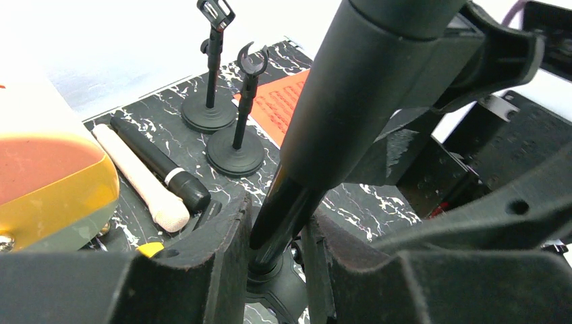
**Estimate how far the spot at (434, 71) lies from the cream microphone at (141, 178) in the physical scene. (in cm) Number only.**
45.6

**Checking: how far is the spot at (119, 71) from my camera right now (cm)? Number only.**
53.3

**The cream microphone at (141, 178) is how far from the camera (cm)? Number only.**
45.1

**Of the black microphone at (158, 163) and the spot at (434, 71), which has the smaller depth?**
spot at (434, 71)

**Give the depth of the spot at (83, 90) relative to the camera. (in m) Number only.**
0.502

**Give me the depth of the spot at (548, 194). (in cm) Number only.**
12.9

